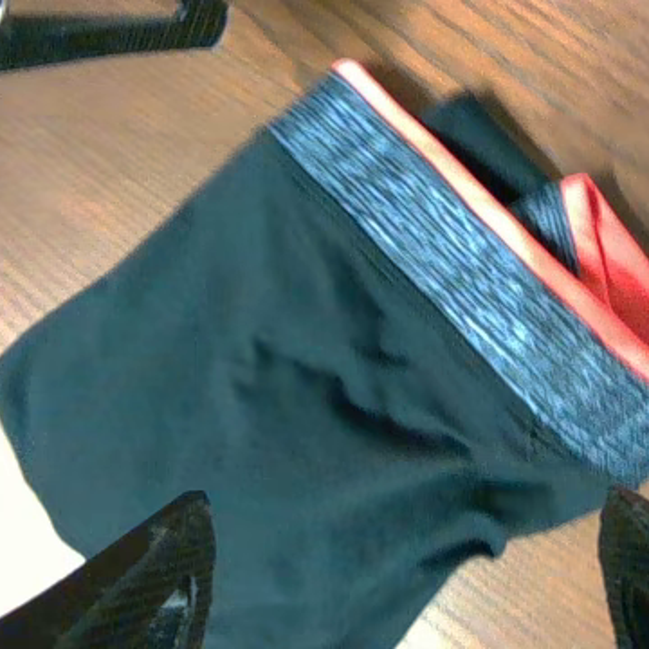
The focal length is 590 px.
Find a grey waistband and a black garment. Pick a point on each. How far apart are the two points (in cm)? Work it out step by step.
Grey waistband: at (621, 426), depth ~ 20.7 cm
Black garment: at (321, 363), depth ~ 24.7 cm
Gap across the image ~ 11.3 cm
Depth gap = 24.7 - 20.7 = 4.0 cm
Total distance = sqrt(gap across the image**2 + depth gap**2) = sqrt(11.3**2 + 4.0**2) = 12.0 cm
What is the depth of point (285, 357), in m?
0.25
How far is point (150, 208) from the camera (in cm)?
27.5
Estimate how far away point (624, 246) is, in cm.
22.4
